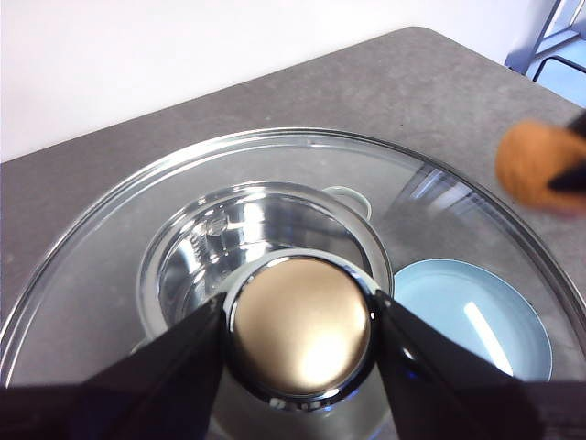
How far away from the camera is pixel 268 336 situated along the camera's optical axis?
106 mm

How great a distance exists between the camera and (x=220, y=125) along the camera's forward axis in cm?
76.1

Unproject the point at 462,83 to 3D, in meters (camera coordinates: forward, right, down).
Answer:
(0.899, 0.351, -0.294)

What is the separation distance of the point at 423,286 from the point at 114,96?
0.59 meters

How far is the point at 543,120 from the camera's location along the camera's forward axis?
2.697 feet

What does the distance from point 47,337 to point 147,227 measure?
0.613 feet

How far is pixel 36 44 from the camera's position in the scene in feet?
1.96

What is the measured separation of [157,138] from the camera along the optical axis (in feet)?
2.39

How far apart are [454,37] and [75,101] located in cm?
109.2

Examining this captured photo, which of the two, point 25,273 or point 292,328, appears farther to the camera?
point 25,273

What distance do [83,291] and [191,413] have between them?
504 mm

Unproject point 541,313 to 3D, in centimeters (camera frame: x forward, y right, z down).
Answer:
(53.3, 30.8, 11.9)

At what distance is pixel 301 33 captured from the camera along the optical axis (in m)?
0.89

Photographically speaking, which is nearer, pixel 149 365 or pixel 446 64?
pixel 149 365

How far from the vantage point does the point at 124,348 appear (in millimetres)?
482

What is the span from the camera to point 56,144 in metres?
0.71

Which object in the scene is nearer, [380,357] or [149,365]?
[149,365]

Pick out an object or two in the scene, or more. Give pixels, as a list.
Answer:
- glass lid [110,267]
